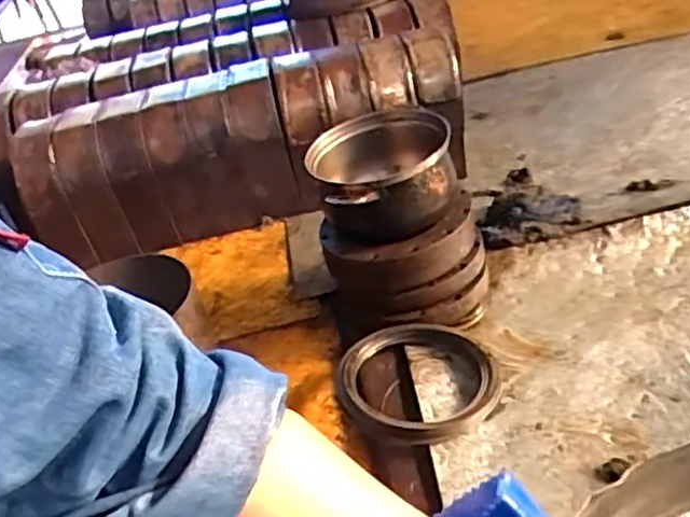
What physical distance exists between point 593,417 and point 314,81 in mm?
841

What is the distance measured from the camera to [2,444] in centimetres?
26.8

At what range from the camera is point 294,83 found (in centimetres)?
140.5

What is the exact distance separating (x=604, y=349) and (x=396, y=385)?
1.002 ft

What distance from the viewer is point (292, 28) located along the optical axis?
171.4 centimetres

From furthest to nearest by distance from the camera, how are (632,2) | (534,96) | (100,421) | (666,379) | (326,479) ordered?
(632,2) > (534,96) > (666,379) > (326,479) > (100,421)

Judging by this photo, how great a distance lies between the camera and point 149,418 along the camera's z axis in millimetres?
311

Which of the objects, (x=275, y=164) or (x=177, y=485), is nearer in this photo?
(x=177, y=485)

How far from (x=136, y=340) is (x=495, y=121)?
1.53 m

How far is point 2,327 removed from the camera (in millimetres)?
263

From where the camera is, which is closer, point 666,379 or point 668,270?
point 666,379

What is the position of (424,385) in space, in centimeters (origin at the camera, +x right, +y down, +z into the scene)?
(10.9, 17.4, 96.2)

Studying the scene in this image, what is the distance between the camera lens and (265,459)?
33.0cm

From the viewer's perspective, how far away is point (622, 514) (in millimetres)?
449

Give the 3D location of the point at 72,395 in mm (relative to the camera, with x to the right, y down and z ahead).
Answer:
(-111, 56, 284)

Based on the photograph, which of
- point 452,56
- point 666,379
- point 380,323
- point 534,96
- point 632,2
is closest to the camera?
point 666,379

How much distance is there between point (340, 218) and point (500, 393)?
13.63 inches

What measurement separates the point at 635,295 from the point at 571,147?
0.57 m

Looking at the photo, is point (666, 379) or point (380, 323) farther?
point (380, 323)

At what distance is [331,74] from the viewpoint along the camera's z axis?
1.41 meters

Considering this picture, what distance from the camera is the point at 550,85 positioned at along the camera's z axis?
71.57 inches

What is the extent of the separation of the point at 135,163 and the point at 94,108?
26.5 cm

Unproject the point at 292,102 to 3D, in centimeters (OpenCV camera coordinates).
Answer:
(-10.5, -31.3, 140.4)
